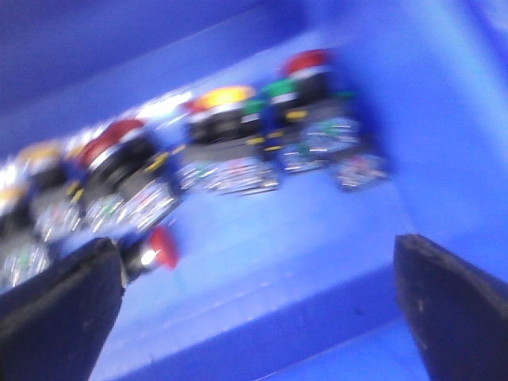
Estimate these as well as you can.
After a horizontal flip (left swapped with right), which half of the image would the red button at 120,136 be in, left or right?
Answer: right
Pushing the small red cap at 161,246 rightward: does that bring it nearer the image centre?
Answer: yes
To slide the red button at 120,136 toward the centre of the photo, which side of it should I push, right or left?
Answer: left
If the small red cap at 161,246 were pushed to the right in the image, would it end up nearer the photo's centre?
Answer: yes
